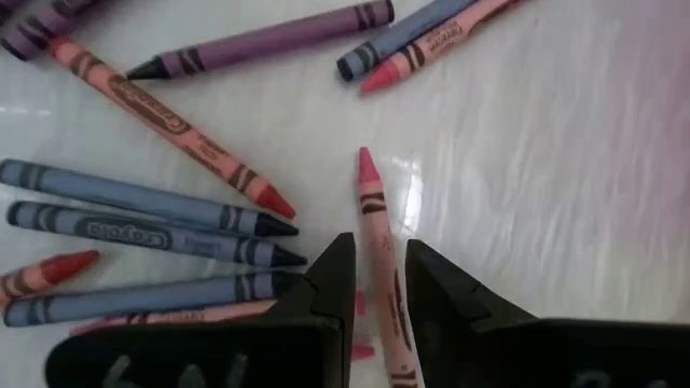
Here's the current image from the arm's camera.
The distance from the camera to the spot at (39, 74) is 11.5 cm.
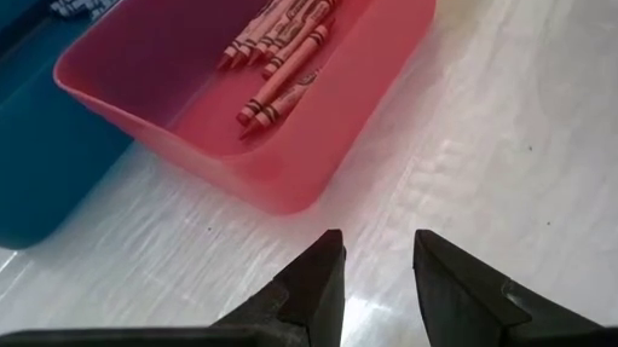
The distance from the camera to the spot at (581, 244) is 15.5 cm.
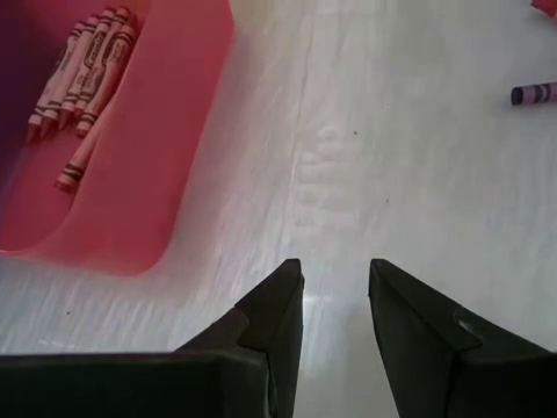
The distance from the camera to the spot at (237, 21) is 23.7 cm.
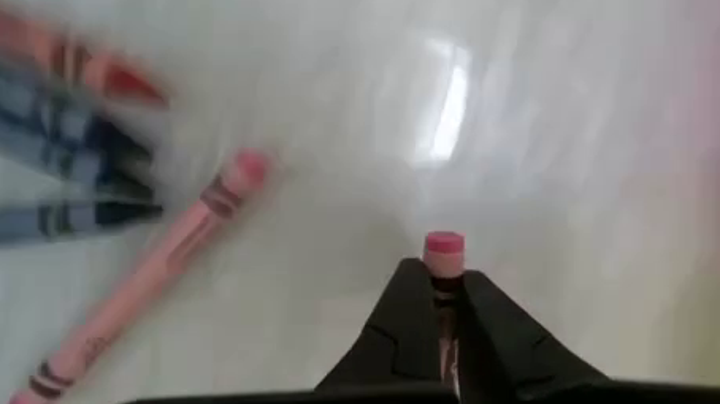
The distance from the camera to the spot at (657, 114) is 14.3 cm.
